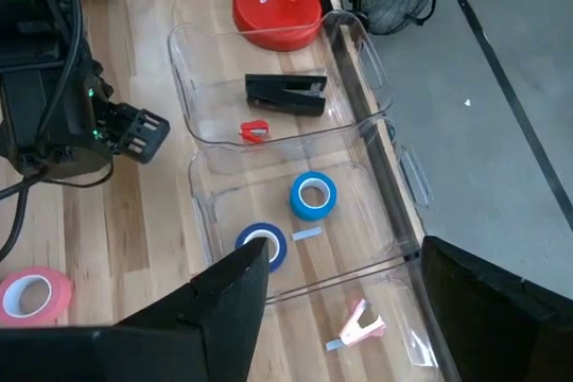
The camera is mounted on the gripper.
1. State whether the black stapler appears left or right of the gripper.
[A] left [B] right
[A]
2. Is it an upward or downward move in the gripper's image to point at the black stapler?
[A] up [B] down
[A]
